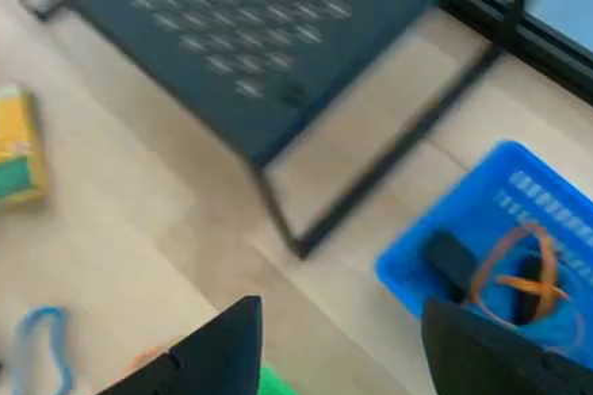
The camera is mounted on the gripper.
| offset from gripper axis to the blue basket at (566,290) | 15 cm right; 6 cm down |
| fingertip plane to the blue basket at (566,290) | 14 cm |
